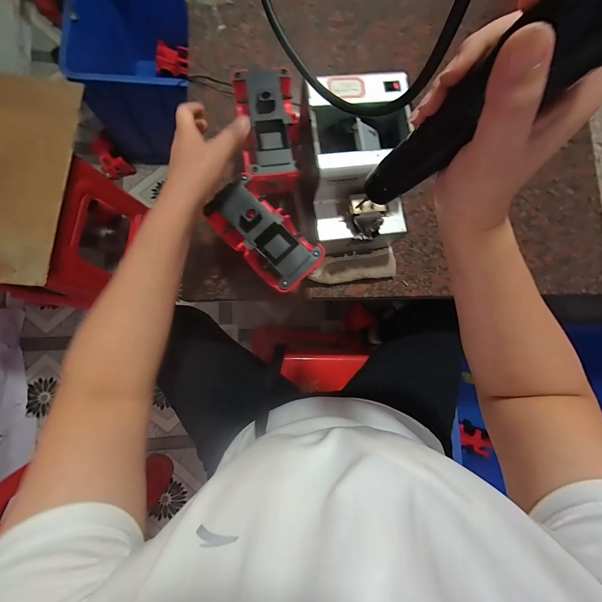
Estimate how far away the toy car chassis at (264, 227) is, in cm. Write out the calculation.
Edges: (217, 193), (306, 277)
Actual size ≈ 15.5 cm
Size in the image = √((306 − 217)² + (277 − 193)²) = 122 px
Focal length ≈ 280 px
Distance = focal length × actual size ÷ size in the image = 280 × 15.5 ÷ 122 = 35.6 cm
